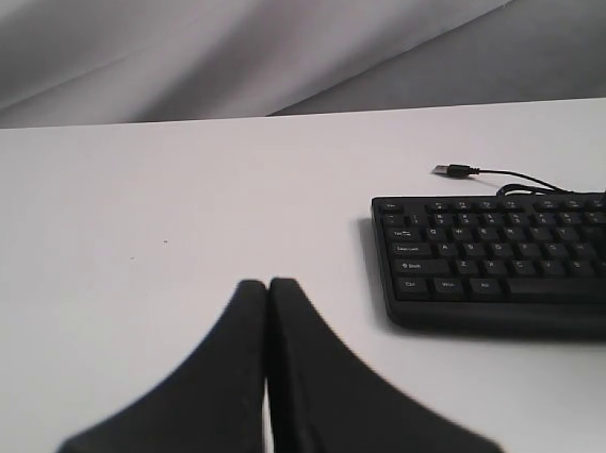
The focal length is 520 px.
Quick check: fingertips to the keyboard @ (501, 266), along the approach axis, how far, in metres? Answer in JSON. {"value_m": 0.224}
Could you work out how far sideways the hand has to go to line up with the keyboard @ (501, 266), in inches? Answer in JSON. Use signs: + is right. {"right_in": 6.4}
